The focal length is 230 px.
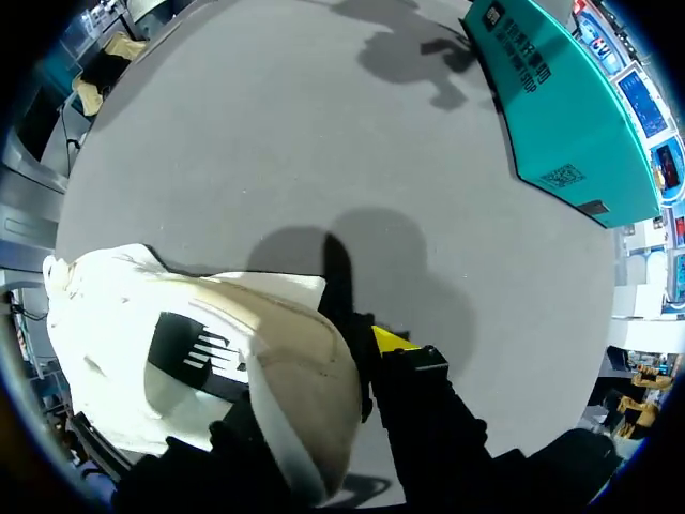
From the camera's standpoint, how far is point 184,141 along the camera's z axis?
15.1 cm

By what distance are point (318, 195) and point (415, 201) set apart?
71 millimetres

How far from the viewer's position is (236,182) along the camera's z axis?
15.1 centimetres

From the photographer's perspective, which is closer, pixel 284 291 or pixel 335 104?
pixel 284 291

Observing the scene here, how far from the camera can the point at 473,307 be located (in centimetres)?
15.5

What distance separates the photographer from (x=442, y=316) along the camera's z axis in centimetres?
15.2

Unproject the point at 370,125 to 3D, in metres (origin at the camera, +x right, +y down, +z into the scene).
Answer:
(0.021, -0.099, 0.165)

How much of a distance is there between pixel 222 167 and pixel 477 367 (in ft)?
0.875

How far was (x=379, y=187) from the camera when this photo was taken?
0.159 m

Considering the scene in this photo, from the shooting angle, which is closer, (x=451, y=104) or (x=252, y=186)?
(x=252, y=186)

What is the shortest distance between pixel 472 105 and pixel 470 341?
23.2 centimetres

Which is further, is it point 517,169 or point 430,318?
point 517,169

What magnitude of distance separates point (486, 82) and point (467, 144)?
13.4 centimetres

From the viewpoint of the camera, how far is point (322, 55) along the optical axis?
17.3cm

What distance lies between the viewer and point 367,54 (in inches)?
6.98

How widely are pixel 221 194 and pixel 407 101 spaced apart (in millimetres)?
179

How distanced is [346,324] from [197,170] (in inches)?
6.58

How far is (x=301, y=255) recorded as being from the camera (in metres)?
0.150

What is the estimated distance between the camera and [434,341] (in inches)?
5.88

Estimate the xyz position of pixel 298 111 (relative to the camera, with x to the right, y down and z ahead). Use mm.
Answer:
(-39, -113, 162)

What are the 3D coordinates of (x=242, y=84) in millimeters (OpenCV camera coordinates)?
(-100, -159, 162)
